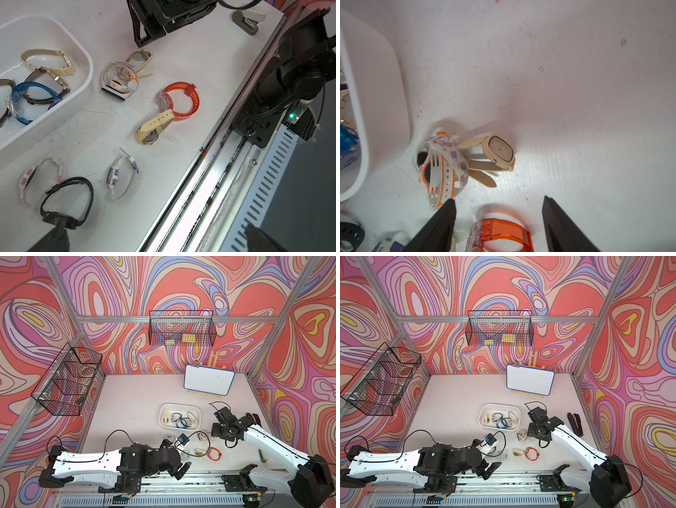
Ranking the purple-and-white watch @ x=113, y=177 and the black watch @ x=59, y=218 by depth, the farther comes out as the purple-and-white watch.
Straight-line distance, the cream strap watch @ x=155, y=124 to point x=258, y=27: 13.8 in.
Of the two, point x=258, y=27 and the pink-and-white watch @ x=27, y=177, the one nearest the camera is the pink-and-white watch @ x=27, y=177.
